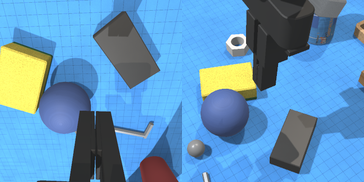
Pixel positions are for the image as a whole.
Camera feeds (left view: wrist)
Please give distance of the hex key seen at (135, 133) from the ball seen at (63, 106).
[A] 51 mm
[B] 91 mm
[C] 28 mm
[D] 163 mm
[D]
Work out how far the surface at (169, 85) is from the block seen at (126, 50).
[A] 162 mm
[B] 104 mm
[B]
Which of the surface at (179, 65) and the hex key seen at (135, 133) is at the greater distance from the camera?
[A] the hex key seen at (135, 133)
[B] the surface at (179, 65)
[A]
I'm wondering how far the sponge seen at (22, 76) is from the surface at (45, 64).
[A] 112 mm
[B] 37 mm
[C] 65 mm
[B]
